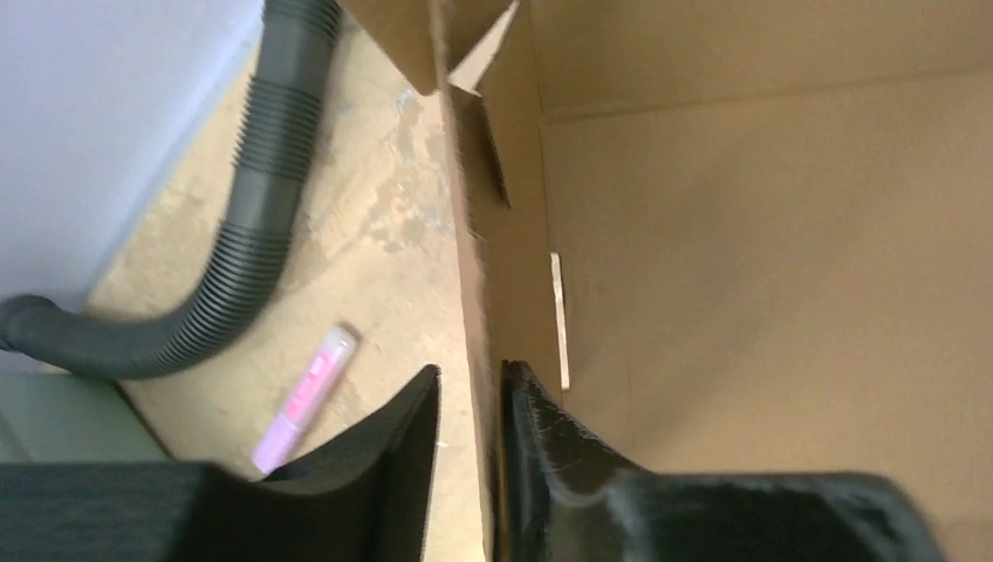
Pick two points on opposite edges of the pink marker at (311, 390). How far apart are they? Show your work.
Physical span ≈ 12.1 cm
Edges: (261, 471), (350, 329)
Apparent span = √((350 − 261)² + (471 − 329)²) = 168 px
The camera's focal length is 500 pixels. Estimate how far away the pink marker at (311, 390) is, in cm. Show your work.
Depth = focal length × physical span / apparent span = 500 × 12.1 / 168 = 36.0 cm
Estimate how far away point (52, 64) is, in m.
0.349
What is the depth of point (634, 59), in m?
0.218
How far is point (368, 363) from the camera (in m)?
0.340
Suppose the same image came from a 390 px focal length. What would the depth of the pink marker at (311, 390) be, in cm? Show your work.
Depth = focal length × physical span / apparent span = 390 × 12.1 / 168 = 28.1 cm
